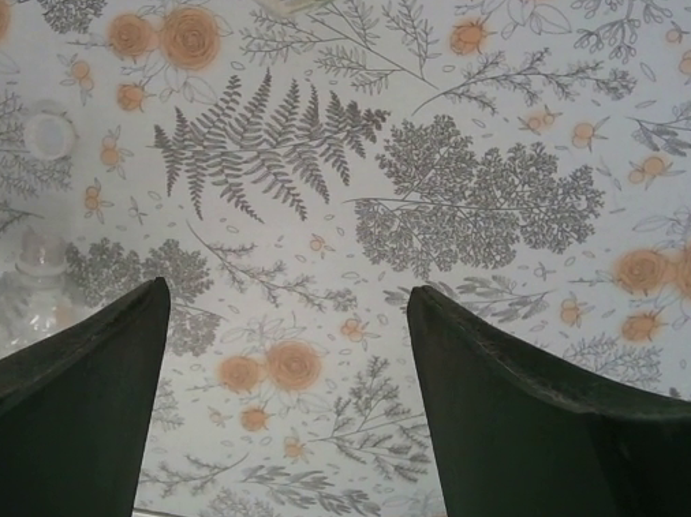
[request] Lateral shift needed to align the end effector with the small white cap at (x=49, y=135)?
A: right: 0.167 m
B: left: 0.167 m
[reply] B: left: 0.167 m
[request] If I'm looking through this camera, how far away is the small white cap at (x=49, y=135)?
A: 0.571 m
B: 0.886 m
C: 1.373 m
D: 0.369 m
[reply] D: 0.369 m
